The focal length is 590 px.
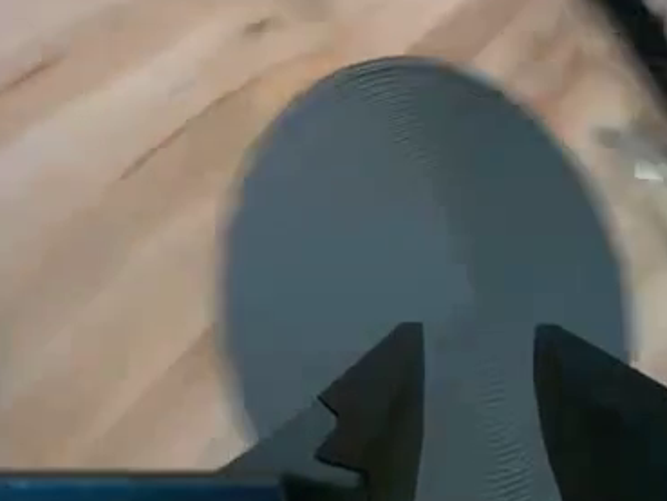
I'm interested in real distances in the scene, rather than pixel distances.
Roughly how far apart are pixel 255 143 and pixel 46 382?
166 mm

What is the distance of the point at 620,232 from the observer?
1.677 ft

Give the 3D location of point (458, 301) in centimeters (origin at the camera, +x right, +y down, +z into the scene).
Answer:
(8.9, 3.6, 40.5)

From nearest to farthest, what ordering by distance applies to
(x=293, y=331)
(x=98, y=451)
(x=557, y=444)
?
(x=557, y=444) → (x=98, y=451) → (x=293, y=331)

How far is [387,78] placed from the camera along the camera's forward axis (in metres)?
0.417

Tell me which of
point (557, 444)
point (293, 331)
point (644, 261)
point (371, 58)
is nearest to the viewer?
point (557, 444)

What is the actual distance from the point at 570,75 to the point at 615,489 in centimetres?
53.0

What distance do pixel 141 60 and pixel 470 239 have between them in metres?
0.241

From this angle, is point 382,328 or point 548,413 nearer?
point 548,413

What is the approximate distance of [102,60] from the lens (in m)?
0.331

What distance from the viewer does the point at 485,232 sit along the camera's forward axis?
16.94 inches

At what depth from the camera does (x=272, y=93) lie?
1.225 feet

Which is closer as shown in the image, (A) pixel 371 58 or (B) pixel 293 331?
(B) pixel 293 331

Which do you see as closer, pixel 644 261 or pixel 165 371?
pixel 165 371

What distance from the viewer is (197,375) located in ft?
1.047

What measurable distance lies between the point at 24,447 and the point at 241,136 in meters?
0.191

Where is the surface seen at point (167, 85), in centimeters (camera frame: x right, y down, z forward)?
(-9.1, -9.2, 34.4)

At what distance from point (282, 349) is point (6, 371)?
12.9 centimetres

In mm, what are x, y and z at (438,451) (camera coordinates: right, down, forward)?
(68, 130, 372)

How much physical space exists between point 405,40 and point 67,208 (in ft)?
0.854

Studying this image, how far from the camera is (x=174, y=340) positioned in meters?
0.317

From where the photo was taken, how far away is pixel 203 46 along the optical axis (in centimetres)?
35.9

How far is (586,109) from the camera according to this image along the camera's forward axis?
0.525m
